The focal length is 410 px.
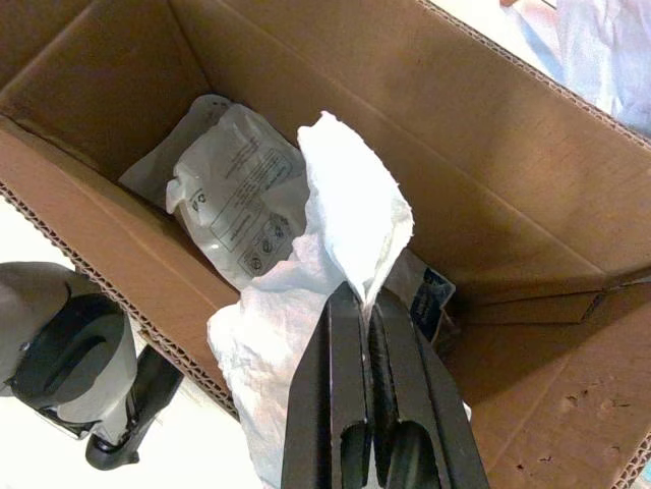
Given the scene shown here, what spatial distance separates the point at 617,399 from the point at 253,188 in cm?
35.0

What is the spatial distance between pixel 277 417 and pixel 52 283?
237mm

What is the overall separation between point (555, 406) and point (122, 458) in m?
0.459

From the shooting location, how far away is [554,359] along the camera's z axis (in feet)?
0.839

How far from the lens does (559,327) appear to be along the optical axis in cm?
28.0

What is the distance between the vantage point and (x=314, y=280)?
0.394 ft

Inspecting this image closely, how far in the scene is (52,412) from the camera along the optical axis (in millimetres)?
295

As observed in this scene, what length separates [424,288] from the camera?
1.607ft

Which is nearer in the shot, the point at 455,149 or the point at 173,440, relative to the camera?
the point at 455,149

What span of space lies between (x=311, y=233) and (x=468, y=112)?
152 millimetres

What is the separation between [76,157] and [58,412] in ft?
0.724

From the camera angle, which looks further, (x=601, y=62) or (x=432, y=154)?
(x=601, y=62)

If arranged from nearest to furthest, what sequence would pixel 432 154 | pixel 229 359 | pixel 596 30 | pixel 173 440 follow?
pixel 229 359, pixel 432 154, pixel 596 30, pixel 173 440

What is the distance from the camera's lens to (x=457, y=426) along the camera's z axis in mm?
69

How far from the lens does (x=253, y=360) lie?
12.6 cm

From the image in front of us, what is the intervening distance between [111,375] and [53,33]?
26.1 cm

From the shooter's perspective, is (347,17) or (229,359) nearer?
(229,359)

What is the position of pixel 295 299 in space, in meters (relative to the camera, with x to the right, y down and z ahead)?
(-0.009, 0.018, 0.127)

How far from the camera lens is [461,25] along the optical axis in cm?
19.5

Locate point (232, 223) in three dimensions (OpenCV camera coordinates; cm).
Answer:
(-9.0, -1.5, 40.2)

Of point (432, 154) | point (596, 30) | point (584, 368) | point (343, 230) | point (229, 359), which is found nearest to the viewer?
point (343, 230)

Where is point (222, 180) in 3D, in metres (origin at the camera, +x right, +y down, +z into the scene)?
(-0.102, -0.058, 0.408)

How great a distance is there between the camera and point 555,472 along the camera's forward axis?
0.182 meters
